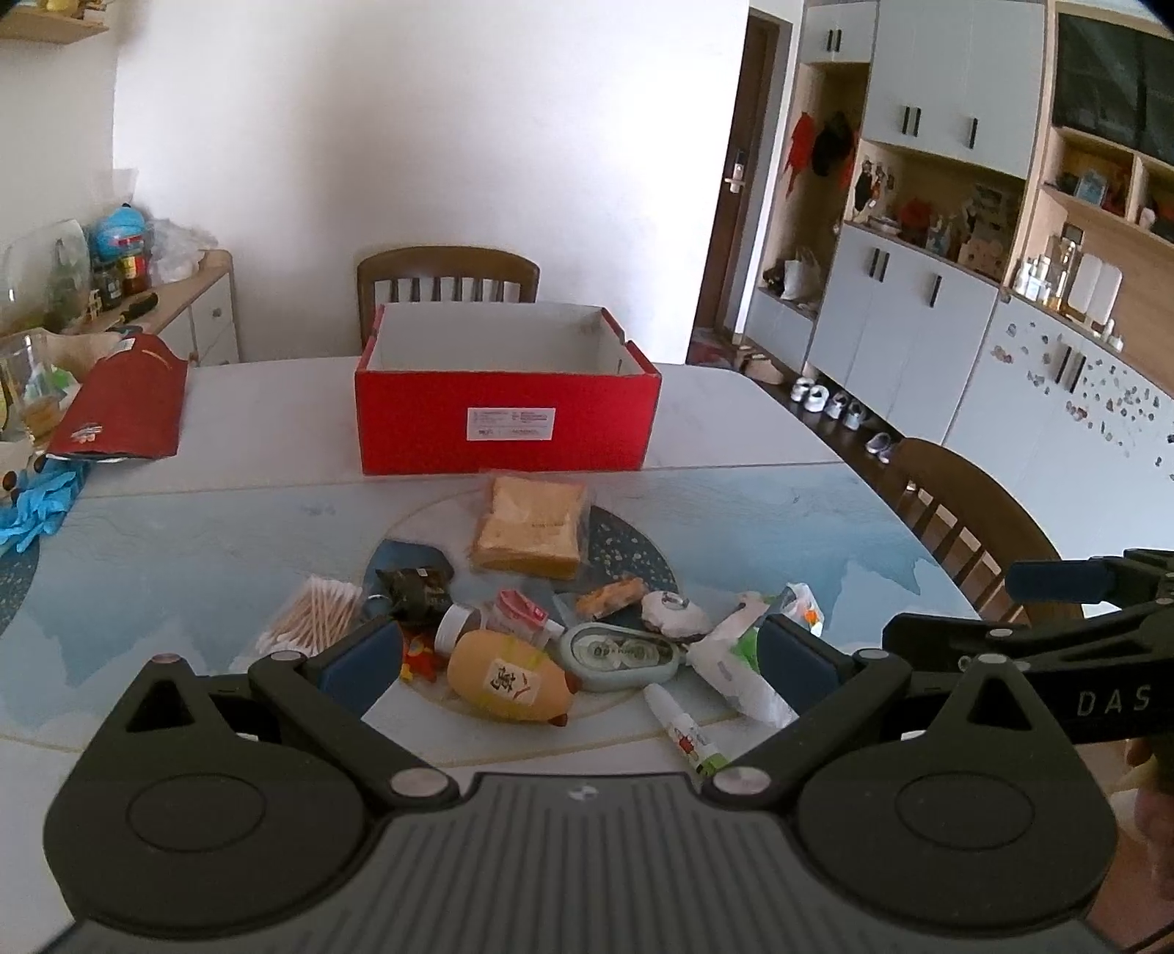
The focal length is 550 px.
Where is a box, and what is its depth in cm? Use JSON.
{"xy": [508, 410], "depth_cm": 48.5}
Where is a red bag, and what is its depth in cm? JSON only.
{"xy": [125, 404], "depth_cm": 47.2}
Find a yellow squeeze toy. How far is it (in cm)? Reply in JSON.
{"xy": [511, 679], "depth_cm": 29.2}
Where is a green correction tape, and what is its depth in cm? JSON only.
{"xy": [621, 654], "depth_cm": 35.2}
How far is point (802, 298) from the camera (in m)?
2.792
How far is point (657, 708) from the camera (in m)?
0.333
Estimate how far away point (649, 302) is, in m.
1.480
